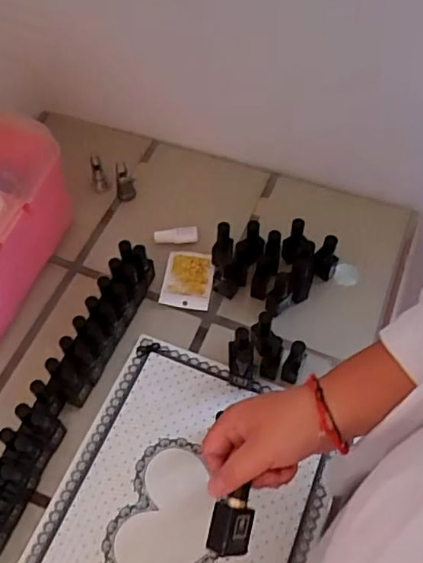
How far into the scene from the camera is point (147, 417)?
2.320ft

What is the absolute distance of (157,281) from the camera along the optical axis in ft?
2.834

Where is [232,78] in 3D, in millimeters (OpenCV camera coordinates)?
(21, -215, 592)

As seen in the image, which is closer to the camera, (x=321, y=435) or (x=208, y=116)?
(x=321, y=435)

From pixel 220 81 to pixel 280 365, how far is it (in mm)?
359

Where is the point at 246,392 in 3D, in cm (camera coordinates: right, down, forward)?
(4.5, 14.2, 72.5)

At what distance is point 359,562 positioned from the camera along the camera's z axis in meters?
0.357

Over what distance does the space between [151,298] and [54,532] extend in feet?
1.065

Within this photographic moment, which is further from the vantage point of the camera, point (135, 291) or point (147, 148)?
point (147, 148)

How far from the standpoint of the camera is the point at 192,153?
37.65 inches

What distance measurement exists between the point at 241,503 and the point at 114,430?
26.6 cm

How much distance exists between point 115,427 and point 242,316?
23.4 cm

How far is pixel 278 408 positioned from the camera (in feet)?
1.541

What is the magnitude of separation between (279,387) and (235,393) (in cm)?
5.9

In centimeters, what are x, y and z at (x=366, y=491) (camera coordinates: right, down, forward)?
(11.1, 15.0, 40.8)

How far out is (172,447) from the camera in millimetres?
687

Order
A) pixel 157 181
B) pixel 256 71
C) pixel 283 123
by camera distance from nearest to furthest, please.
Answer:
pixel 256 71 < pixel 283 123 < pixel 157 181

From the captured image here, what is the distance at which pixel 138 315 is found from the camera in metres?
0.808

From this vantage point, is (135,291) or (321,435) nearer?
(321,435)

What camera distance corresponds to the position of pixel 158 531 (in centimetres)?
63.7

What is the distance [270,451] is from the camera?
45.7 cm

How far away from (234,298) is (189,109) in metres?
0.273

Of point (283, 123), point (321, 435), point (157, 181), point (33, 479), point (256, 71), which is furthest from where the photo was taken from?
point (157, 181)
